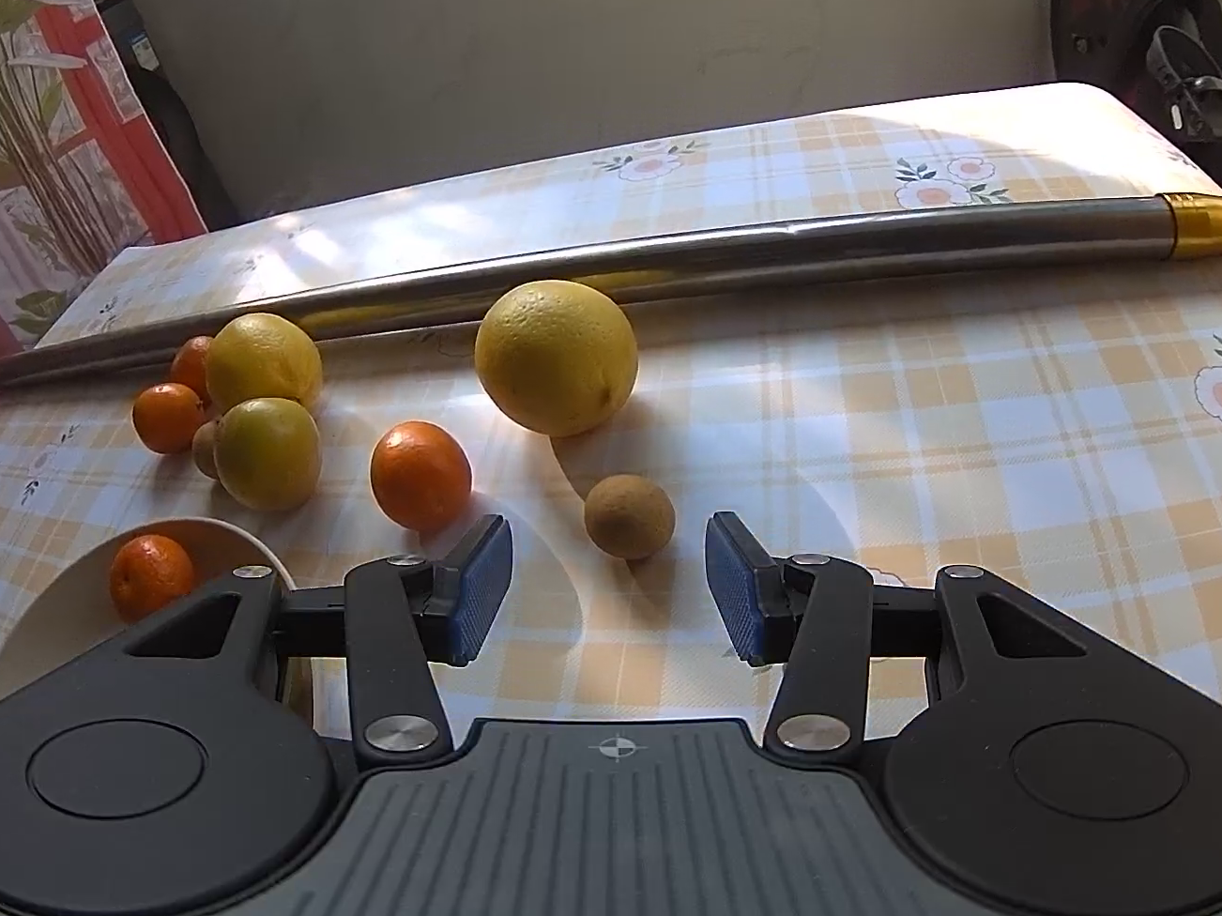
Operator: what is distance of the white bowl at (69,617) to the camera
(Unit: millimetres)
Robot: 224 millimetres
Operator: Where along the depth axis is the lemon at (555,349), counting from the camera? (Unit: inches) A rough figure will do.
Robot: 9 inches
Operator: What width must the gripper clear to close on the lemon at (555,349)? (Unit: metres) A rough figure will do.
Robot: 0.06 metres
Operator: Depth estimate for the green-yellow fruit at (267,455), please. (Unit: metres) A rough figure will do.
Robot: 0.25 metres
